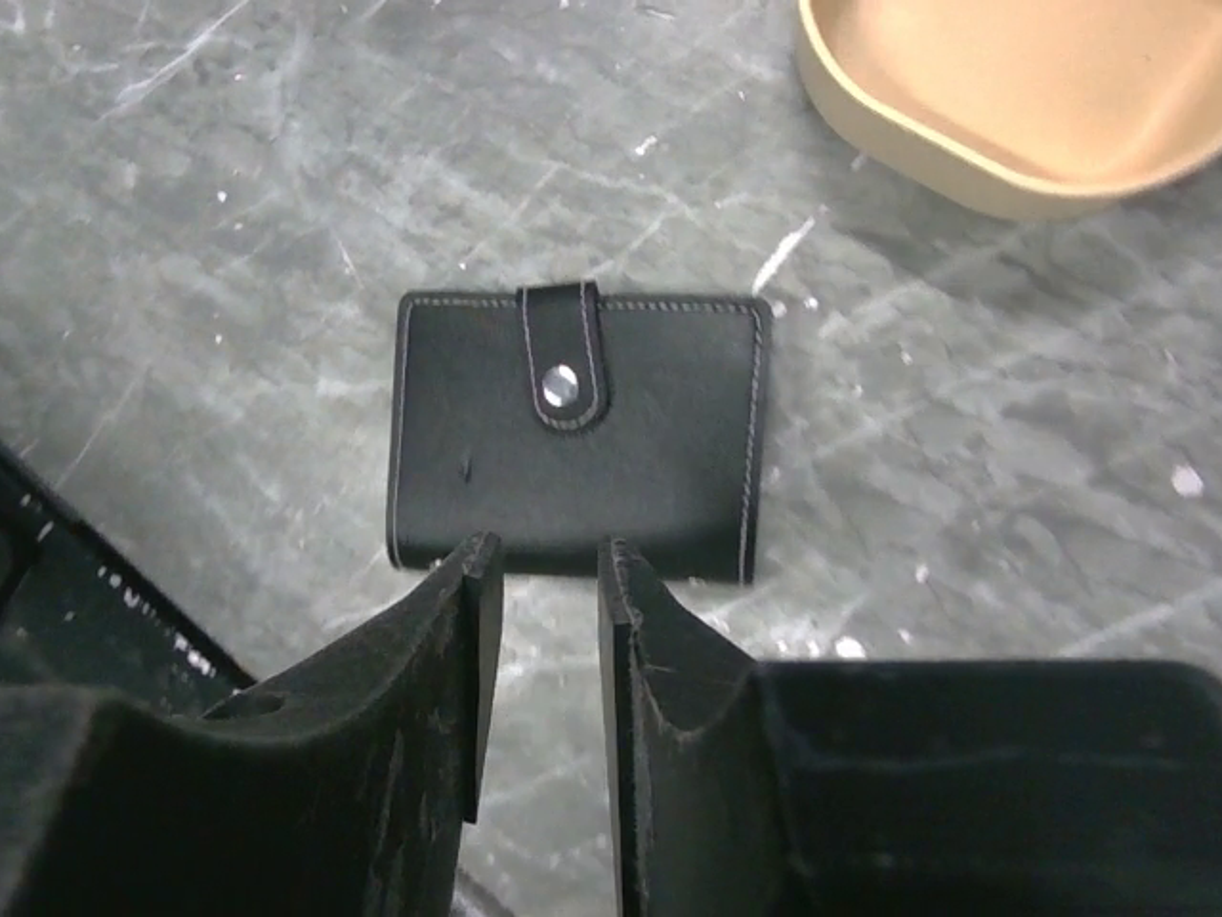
With col = 1 - int(2 * x / width), which index would the tan tray near column 1039, row 104 get, column 1 or column 0?
[1] column 1 [2] column 0
Answer: [2]
If the goal is to get the tan tray near column 1039, row 104 farther from the photo's vertical midline, should I tap its right or left side?
[1] left [2] right
Answer: [1]
